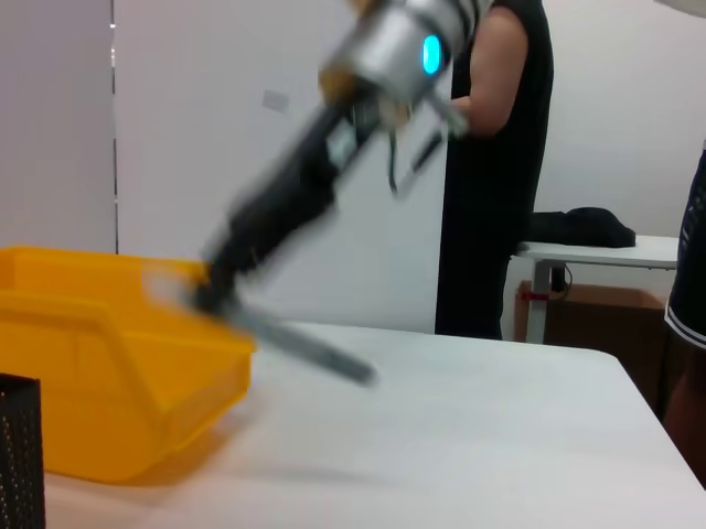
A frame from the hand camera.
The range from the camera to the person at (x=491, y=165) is 1.335 m.
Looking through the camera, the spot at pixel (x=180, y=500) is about 0.410 m away.
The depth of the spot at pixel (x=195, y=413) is 0.428 m.
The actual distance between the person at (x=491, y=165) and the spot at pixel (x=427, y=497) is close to 1.002 m.
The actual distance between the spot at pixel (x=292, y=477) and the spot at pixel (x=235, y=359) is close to 0.092 m.
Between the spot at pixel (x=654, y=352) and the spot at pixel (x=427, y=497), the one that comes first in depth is the spot at pixel (x=427, y=497).
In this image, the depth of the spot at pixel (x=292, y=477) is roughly 0.444 m.
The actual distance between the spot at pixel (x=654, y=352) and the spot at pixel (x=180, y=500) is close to 2.207 m.
